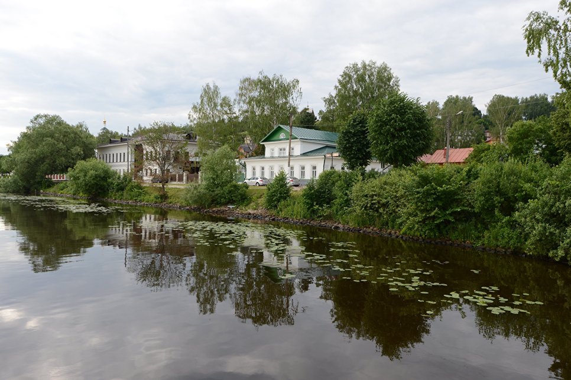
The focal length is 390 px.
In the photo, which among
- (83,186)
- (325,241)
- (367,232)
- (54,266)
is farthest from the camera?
(83,186)

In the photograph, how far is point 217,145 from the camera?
5891 centimetres

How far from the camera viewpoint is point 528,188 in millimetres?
16859

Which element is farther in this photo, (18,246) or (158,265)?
(18,246)

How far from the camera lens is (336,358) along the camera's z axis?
22.9ft

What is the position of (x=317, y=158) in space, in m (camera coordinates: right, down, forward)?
(3.60, -3.63, 44.69)

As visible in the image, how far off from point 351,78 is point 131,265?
4782 centimetres

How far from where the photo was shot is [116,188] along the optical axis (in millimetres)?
50094

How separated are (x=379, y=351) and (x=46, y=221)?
24.9 meters

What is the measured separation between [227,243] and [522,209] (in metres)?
12.9

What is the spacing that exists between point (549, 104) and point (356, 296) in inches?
3351

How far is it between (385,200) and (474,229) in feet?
17.5

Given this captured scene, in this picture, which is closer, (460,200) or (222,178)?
(460,200)

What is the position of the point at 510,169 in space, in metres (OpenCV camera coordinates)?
(10.68, -0.98, 18.64)

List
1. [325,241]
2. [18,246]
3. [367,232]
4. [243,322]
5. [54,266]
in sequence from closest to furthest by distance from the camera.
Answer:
[243,322], [54,266], [18,246], [325,241], [367,232]

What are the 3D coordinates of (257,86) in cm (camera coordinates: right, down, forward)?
(-411, -1515, 5747)

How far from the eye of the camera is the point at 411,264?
48.5ft

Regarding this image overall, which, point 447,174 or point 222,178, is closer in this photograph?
point 447,174

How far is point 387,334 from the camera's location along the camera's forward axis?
8.10 metres

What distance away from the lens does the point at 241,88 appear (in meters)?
58.6

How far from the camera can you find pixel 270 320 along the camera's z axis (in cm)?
873

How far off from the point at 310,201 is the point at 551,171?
15.3 meters

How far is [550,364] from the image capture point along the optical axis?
6.99 meters
